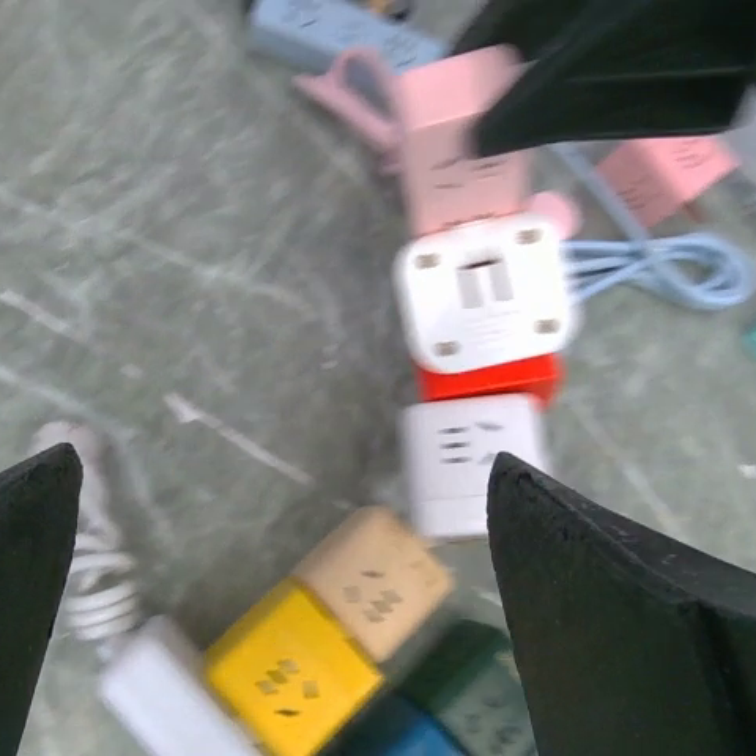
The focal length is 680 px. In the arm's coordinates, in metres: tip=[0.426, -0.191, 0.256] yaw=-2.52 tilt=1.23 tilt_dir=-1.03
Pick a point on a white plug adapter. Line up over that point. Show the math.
White plug adapter: at (487, 306)
Spot straight below the gripper: (209, 552)
Offset right in the picture ≈ 0.094 m
Offset up in the picture ≈ 0.085 m
Picture right, in the arm's axes = (cos(yaw), sin(yaw)) = (cos(-2.52), sin(-2.52)) = (-0.813, -0.582)
Picture up, in the arm's axes = (-sin(yaw), cos(yaw)) = (0.582, -0.813)
Move = offset right × picture right + offset up × picture up = 0.094 × (-0.813, -0.582) + 0.085 × (0.582, -0.813) = (-0.027, -0.124) m
Goal = tip + move = (0.426, -0.191) + (-0.027, -0.124) = (0.399, -0.315) m
Length of the move = √((-0.027)² + (-0.124)²) = 0.127 m
Lined up to begin with (within 0.02 m)? 0.127 ≥ 0.02, so no
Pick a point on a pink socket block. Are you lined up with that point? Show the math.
Pink socket block: at (659, 172)
Spot straight below the gripper: (209, 552)
Offset right in the picture ≈ 0.279 m
Offset up in the picture ≈ 0.249 m
Picture right, in the arm's axes = (cos(yaw), sin(yaw)) = (cos(-2.52), sin(-2.52)) = (-0.813, -0.582)
Picture up, in the arm's axes = (-sin(yaw), cos(yaw)) = (0.582, -0.813)
Move = offset right × picture right + offset up × picture up = 0.279 × (-0.813, -0.582) + 0.249 × (0.582, -0.813) = (-0.082, -0.365) m
Goal = tip + move = (0.426, -0.191) + (-0.082, -0.365) = (0.344, -0.556) m
Length of the move = √((-0.082)² + (-0.365)²) = 0.374 m
Lined up (within 0.02 m)? 0.374 ≥ 0.02, so no
